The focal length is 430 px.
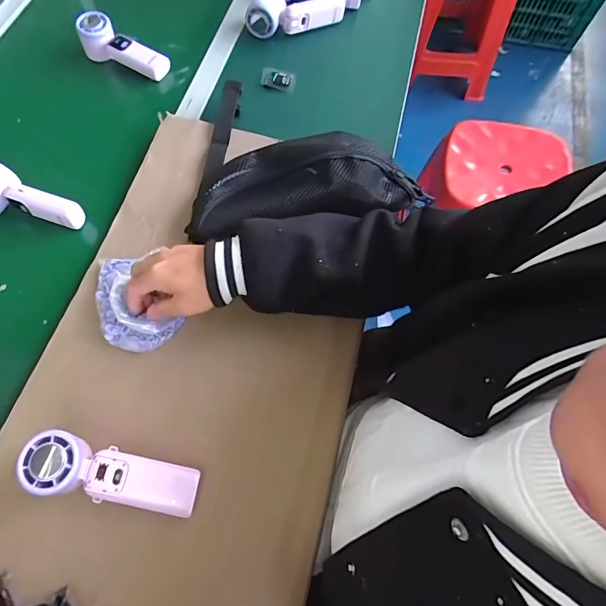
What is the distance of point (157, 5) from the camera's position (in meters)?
0.887

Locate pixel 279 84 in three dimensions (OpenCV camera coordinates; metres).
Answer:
(-0.040, -0.352, 0.673)

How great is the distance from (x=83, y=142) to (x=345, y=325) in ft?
2.030

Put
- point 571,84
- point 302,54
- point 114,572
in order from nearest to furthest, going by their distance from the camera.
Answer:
point 114,572
point 302,54
point 571,84

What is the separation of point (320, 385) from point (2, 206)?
485 millimetres

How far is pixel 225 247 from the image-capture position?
0.437 m

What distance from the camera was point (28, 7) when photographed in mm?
787

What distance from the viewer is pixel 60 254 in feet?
1.779

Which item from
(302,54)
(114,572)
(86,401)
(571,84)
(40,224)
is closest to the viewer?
(114,572)

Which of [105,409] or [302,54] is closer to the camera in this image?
[105,409]

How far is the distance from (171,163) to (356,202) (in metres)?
0.268

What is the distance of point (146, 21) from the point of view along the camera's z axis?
917 mm

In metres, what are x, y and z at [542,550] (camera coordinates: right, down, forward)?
(0.100, 0.104, 0.203)

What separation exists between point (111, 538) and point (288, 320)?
0.300 m

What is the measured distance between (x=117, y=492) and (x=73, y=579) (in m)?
0.096

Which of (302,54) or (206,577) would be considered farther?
(302,54)

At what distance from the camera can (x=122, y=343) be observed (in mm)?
470

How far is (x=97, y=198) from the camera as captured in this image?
32.67 inches

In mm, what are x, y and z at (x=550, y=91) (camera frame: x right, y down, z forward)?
(974, -856, 1812)

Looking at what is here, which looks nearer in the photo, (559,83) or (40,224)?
(40,224)

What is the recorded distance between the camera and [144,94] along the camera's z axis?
0.692 meters

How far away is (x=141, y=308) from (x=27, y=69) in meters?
0.568

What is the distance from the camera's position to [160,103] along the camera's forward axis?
0.704 m
